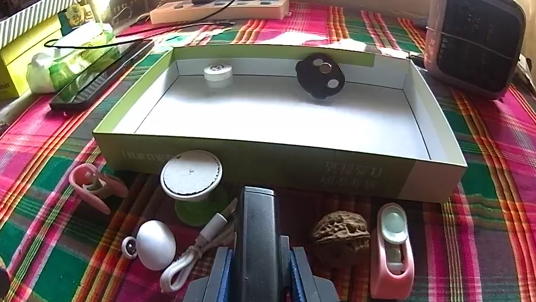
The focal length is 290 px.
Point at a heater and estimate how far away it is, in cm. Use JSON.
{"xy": [475, 35], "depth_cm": 20.4}
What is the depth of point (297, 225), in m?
0.161
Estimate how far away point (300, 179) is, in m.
0.167
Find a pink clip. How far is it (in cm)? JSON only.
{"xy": [92, 186], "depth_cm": 17.3}
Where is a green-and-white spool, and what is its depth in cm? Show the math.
Location: (192, 177)
Opposite edges: (174, 198), (222, 172)
Size in pixels = √((222 - 174)² + (198 - 172)²) = 55 px
True size ≈ 2.8 cm
Depth = focal length × true size / size in pixels = 290 × 2.8 / 55 = 14.8 cm
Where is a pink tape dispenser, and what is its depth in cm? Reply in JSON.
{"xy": [392, 258], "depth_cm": 12.4}
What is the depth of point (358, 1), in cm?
47.8
